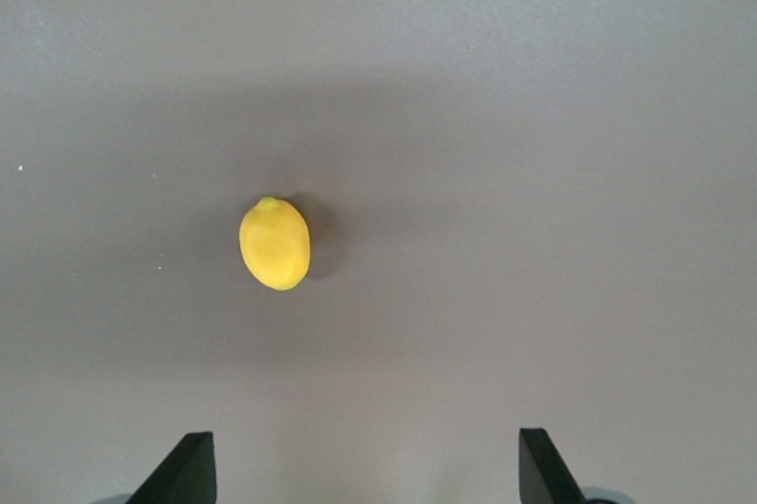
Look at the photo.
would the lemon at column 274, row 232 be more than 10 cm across no
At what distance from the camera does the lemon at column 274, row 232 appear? 46.7 cm
